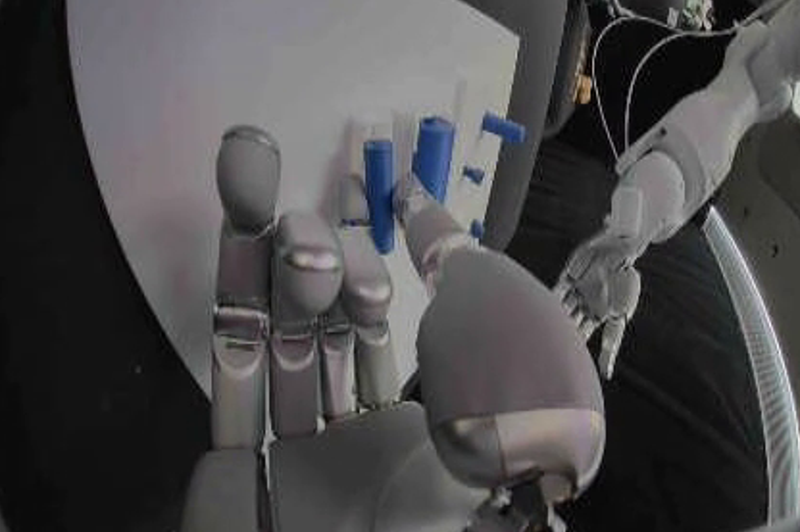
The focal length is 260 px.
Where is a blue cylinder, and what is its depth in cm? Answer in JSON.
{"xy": [435, 133], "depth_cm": 14.9}
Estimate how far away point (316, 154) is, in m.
0.123
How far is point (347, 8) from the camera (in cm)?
10.0
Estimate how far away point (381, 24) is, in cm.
11.9
